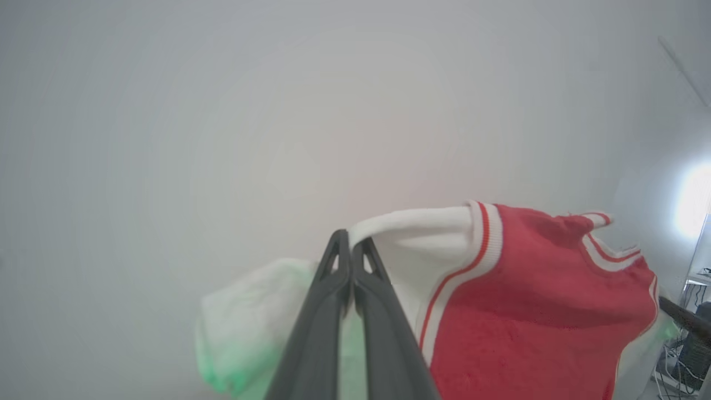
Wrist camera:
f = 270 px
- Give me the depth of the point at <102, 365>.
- About 18.6 centimeters.
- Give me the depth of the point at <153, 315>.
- About 19.5 centimeters.
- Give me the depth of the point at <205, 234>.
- About 20.3 centimeters.
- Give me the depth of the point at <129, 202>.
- About 18.5 centimeters.
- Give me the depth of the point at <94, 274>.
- About 17.9 centimeters.
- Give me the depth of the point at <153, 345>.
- About 19.7 centimeters.
